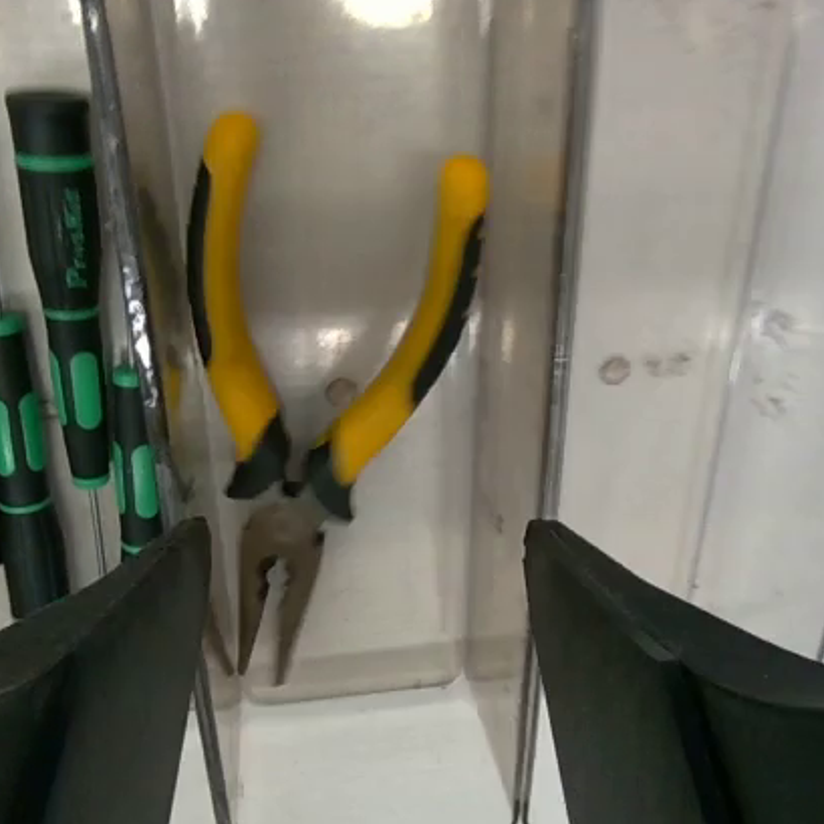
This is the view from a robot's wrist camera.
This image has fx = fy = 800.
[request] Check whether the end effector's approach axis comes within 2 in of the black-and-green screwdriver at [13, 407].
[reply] no
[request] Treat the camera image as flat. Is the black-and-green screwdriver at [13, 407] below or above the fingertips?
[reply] above
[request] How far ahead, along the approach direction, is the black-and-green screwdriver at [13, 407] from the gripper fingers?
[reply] 2.1 in
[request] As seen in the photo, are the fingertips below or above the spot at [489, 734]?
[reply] above
